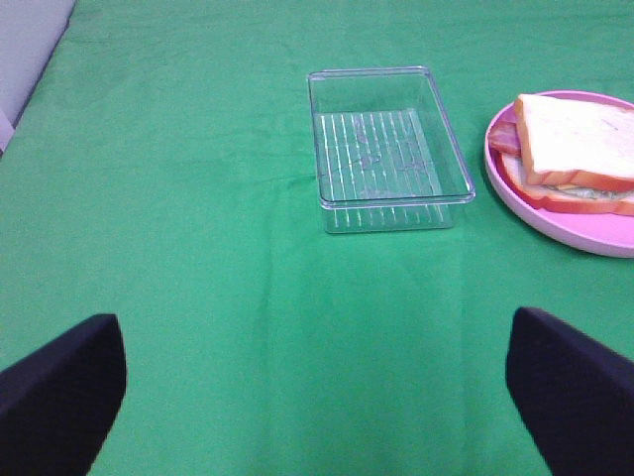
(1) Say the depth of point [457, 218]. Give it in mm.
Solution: approximately 459 mm
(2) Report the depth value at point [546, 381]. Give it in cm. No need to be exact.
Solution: approximately 10 cm
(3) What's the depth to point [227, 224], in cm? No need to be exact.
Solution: approximately 45 cm
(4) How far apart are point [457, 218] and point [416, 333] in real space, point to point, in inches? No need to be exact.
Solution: approximately 5 in
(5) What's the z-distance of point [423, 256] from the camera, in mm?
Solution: approximately 432 mm
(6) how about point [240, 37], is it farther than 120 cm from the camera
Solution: no
